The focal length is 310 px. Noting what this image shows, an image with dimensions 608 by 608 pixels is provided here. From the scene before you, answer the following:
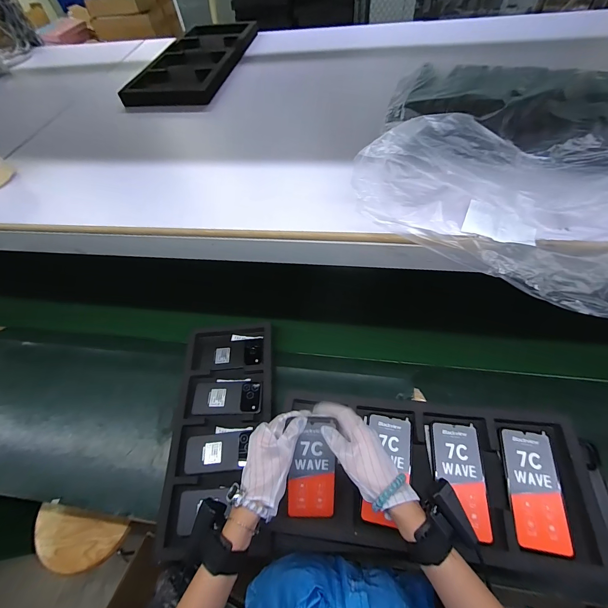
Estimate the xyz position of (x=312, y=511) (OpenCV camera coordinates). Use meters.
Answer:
(0.013, 0.323, 0.477)

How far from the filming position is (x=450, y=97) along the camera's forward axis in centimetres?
45.8

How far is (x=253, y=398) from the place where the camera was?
0.719 m

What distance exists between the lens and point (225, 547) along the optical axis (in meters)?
0.368

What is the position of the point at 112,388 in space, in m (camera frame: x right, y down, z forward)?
(-0.511, 0.224, 0.815)

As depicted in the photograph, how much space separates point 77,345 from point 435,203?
38.67 inches

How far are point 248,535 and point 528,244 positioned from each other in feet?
1.675

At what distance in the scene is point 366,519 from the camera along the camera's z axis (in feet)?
1.552

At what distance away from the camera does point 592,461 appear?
0.602 meters

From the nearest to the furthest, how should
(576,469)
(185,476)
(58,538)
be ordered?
(576,469) < (185,476) < (58,538)

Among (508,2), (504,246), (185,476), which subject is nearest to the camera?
(504,246)

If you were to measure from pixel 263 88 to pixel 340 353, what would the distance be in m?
0.760

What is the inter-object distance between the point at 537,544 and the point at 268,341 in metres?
0.603

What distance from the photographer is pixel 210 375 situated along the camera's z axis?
753mm

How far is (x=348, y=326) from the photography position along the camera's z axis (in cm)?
91.9

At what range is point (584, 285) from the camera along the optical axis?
372 mm

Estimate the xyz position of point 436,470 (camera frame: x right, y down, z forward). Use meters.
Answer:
(0.218, 0.274, 0.504)

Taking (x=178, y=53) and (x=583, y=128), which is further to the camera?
(x=178, y=53)

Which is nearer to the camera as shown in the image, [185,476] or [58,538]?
[185,476]

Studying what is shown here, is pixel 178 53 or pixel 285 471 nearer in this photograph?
pixel 285 471

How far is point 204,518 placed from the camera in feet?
1.335

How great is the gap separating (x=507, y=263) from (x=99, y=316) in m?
1.000

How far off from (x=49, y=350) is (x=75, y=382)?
139 mm
